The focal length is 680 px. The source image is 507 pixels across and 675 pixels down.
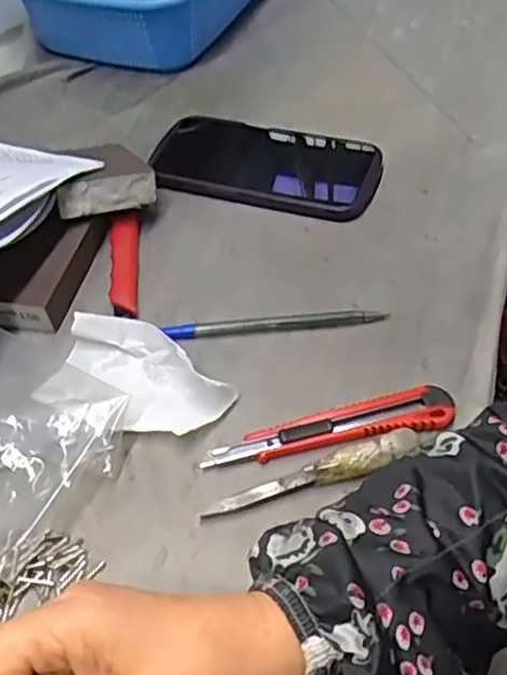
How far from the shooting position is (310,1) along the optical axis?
2.215 feet

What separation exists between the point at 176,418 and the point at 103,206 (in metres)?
0.172

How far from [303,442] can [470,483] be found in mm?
106

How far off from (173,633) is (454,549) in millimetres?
115

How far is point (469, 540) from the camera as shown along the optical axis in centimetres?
26.9

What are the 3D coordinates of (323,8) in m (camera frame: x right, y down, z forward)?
(0.066, -0.309, 0.661)

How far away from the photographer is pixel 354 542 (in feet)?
0.878

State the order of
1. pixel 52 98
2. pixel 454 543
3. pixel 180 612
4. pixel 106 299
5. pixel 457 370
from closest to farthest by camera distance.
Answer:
pixel 180 612 < pixel 454 543 < pixel 457 370 < pixel 106 299 < pixel 52 98

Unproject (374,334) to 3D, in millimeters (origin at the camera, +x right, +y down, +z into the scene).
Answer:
(74, -2, 419)

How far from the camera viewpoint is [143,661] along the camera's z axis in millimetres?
222

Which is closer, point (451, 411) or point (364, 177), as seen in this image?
point (451, 411)

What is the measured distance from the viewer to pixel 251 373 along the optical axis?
40.9 cm

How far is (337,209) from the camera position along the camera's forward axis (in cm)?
48.0

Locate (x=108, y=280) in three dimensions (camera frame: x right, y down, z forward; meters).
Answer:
(-0.096, -0.038, 0.456)

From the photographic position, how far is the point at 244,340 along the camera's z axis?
0.421 m

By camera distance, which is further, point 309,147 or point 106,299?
point 309,147

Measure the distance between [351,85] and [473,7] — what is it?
0.435 feet

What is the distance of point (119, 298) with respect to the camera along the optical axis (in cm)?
44.1

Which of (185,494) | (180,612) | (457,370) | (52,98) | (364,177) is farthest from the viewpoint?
(52,98)

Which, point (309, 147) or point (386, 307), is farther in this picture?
point (309, 147)

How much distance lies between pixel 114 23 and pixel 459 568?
0.525m

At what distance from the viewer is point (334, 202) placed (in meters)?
0.480

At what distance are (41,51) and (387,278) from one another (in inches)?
16.42
